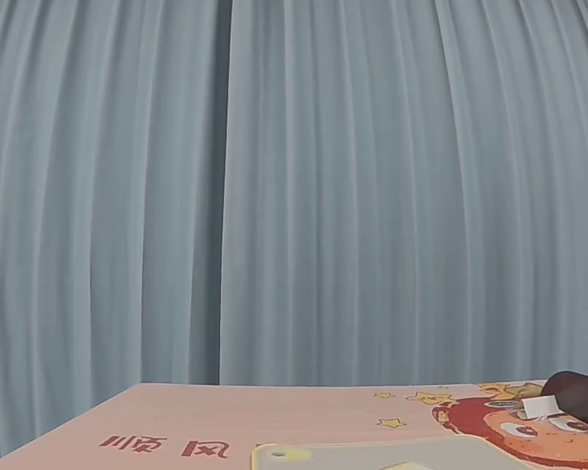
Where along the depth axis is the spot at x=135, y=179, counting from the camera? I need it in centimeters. About 120.6 centimeters.
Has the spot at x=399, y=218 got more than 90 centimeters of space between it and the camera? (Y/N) Y.
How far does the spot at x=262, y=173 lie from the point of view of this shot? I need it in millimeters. About 1273 millimeters.
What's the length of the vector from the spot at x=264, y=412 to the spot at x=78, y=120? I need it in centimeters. About 127.5 centimeters.
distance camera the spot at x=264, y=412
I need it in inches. About 19.0 inches.
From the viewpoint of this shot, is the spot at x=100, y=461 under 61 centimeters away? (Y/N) Y.
